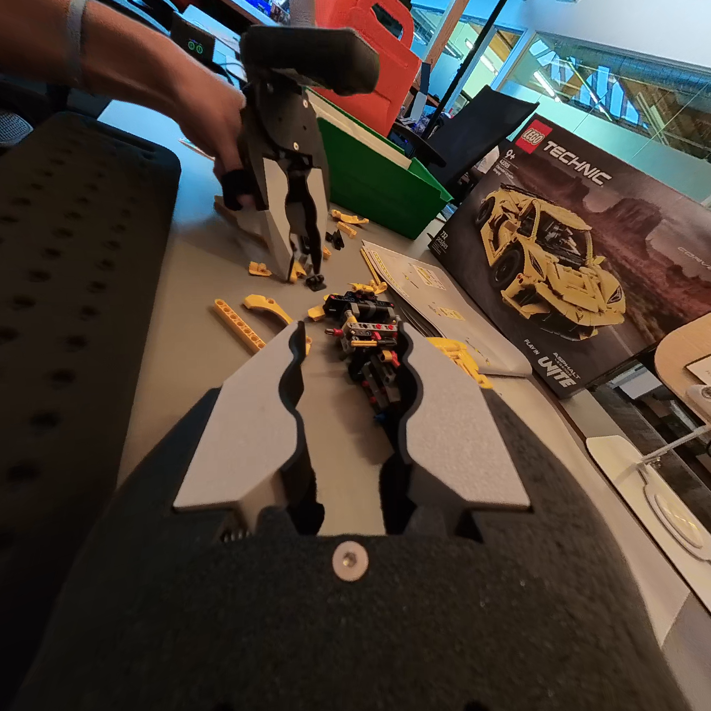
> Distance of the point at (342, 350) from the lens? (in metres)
Estimated at 0.267 metres.
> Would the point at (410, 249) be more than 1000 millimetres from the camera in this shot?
Nope
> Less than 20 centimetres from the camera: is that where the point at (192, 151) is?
Nope
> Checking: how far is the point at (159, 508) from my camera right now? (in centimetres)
About 6.1 centimetres.
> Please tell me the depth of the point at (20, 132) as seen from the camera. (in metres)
Estimated at 0.286 metres.
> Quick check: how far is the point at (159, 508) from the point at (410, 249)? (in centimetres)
About 58.1 centimetres.
